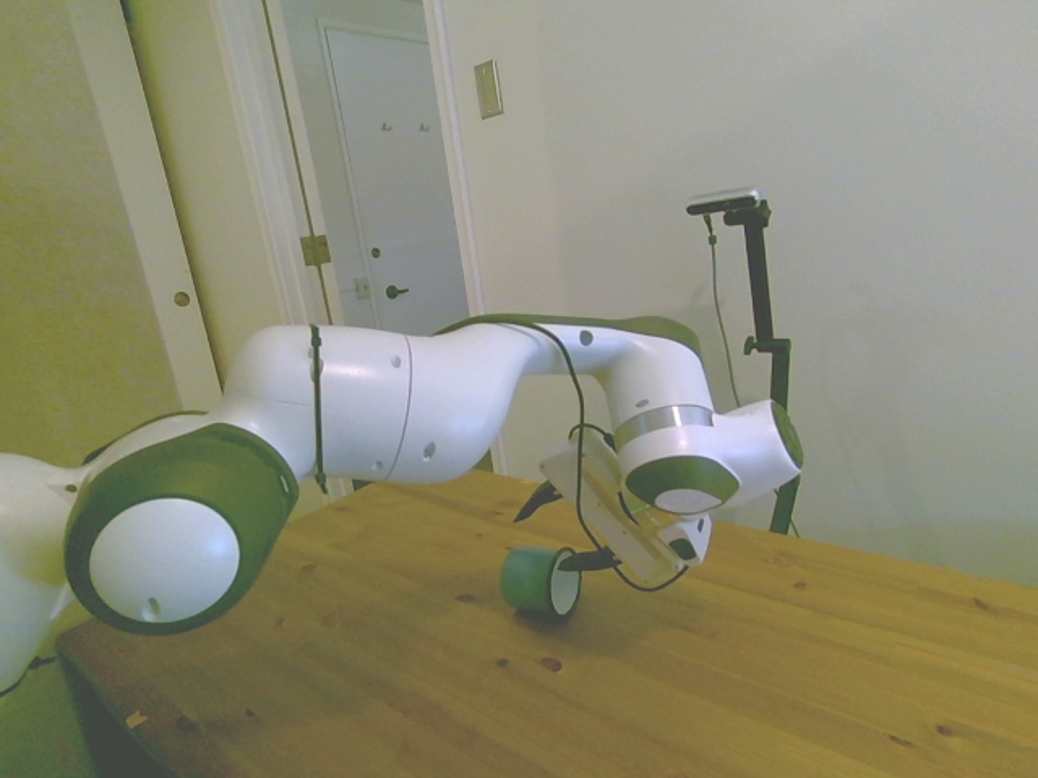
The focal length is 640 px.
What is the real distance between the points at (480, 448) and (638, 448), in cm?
16.3
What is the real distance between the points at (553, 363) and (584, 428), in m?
0.144
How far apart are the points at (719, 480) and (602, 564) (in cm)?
26.7
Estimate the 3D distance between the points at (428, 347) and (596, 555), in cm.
42.2
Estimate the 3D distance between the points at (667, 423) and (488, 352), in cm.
17.2
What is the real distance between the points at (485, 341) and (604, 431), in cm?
23.9
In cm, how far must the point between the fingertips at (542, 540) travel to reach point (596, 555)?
7.5
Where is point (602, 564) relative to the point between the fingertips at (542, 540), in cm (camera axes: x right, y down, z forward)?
7.0, 1.9, -4.0
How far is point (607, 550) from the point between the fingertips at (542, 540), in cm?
9.0
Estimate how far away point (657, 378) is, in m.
0.563
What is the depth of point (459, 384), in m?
0.435
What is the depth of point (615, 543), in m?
0.728
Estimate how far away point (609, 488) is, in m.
0.692
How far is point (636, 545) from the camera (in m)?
0.716
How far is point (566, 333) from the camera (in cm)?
54.5
